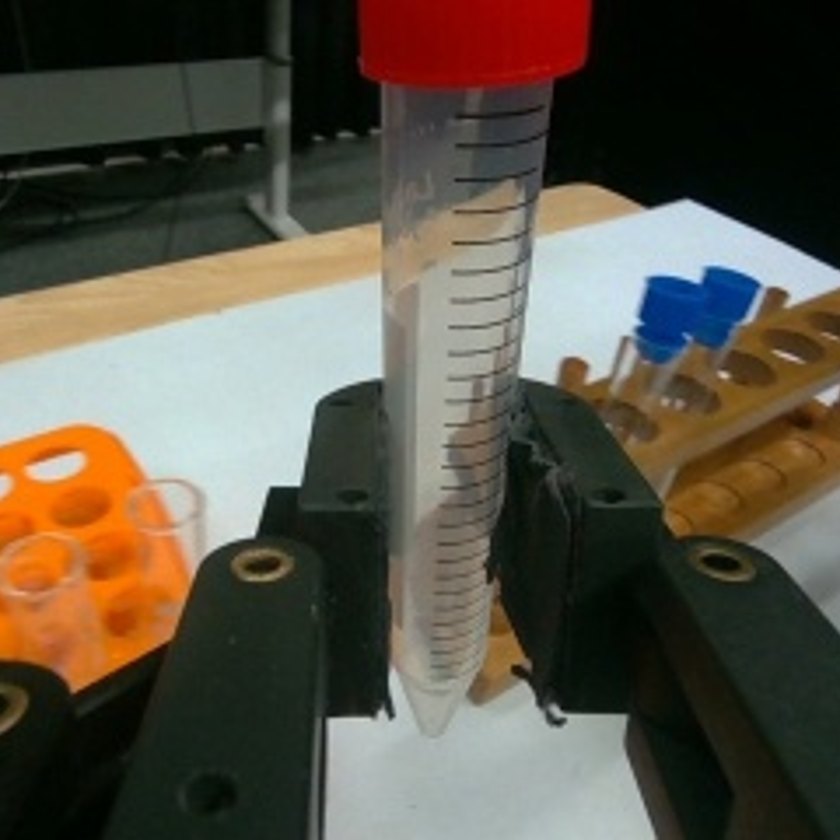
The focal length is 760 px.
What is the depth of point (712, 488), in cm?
30.6
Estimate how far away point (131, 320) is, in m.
0.43
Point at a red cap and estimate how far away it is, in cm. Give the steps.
Pixel: (432, 43)
Edges: (362, 43), (586, 43)
Size in the image = 586 − 362 = 224 px
Real size ≈ 1.9 cm
Distance = focal length × real size ÷ size in the image = 760 × 1.9 ÷ 224 = 6.4 cm
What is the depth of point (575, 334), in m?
0.42
